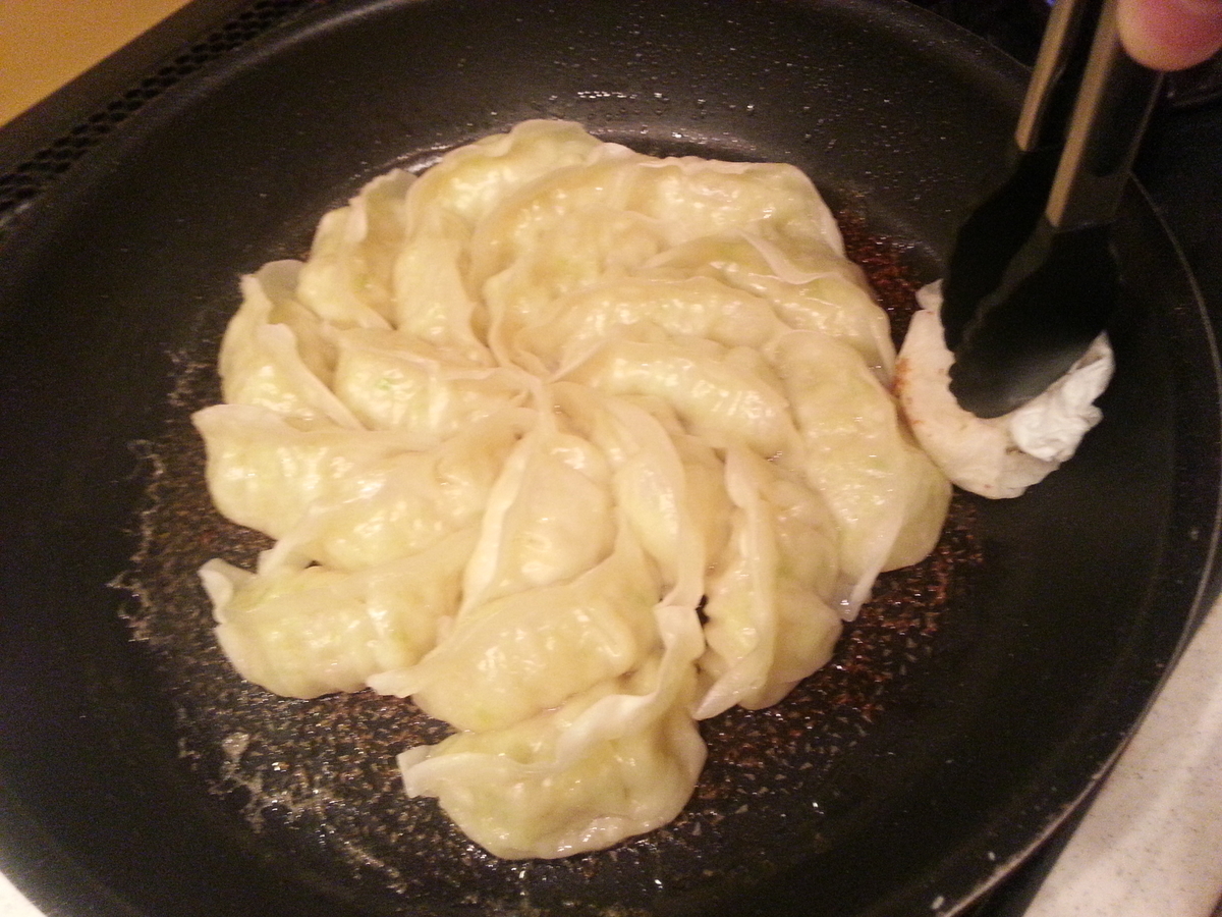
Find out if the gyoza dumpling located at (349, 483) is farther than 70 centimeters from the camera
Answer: no
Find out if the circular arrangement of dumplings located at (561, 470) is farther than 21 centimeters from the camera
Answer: yes
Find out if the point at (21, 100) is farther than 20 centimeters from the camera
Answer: yes
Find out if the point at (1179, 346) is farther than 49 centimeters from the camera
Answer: no
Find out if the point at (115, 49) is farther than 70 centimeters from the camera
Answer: no
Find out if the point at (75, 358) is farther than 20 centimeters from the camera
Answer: yes
